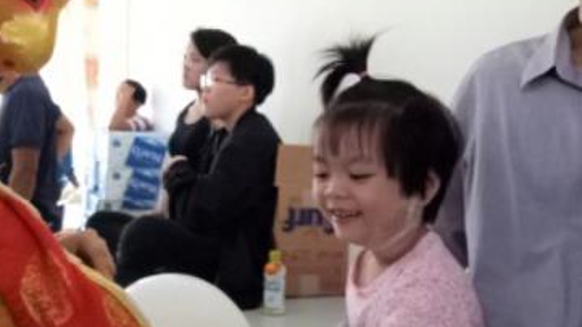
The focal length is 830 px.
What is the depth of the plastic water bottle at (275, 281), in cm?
215.0
